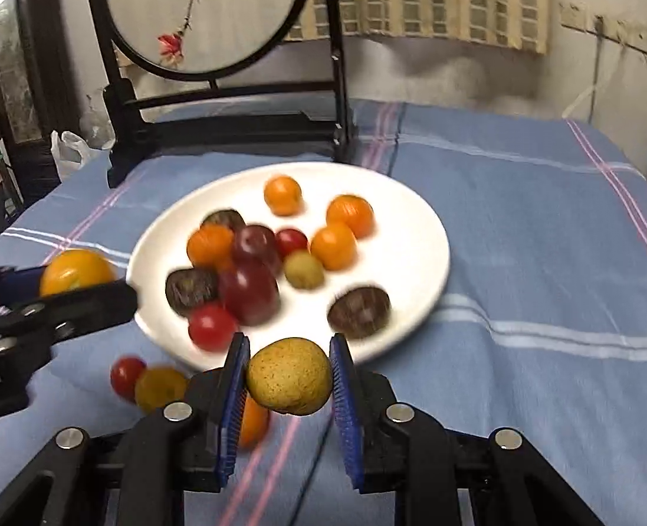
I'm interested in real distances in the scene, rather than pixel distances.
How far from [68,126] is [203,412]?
170.5 centimetres

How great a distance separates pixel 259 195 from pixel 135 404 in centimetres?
24.3

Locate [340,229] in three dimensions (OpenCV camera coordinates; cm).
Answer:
(1.3, -2.6, 28.2)

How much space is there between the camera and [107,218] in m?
0.396

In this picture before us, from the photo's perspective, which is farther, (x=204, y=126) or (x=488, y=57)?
(x=488, y=57)

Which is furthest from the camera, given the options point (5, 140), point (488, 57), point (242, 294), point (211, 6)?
point (5, 140)

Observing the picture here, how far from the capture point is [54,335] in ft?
0.313

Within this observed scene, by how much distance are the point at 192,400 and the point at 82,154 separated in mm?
1309

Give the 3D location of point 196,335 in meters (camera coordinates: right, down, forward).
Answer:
(-0.080, 0.047, 0.219)

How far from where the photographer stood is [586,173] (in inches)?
15.59

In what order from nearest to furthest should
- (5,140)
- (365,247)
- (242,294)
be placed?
1. (242,294)
2. (365,247)
3. (5,140)

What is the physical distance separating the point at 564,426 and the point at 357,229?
227 mm

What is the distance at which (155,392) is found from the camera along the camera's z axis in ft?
0.603

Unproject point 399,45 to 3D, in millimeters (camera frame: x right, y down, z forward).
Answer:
(239, -636, 922)

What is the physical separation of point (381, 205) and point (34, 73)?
157.6cm

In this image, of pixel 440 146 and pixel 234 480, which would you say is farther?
pixel 440 146

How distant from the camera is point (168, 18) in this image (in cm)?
36.5

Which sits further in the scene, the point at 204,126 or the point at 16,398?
the point at 204,126

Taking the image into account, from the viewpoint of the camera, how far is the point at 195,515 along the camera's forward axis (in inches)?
6.15

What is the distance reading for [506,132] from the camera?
507mm

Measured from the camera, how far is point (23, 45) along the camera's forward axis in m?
0.912

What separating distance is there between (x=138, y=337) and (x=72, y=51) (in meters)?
1.663

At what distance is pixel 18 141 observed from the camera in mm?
1274
